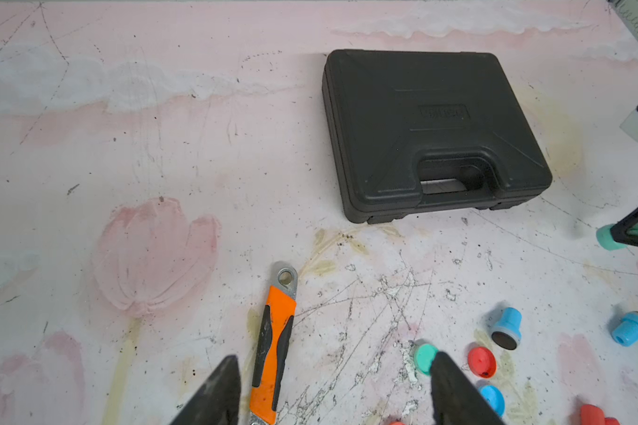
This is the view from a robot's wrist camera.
Forward distance along the gripper's pointing direction, fingertips to the orange-handled wrench at (272, 358)? Give it in inches. -> About 4.8in, forward only.
so is the orange-handled wrench at (272, 358) left of the tool tip or what
Write 1 for yes and 0 for no. -> 1
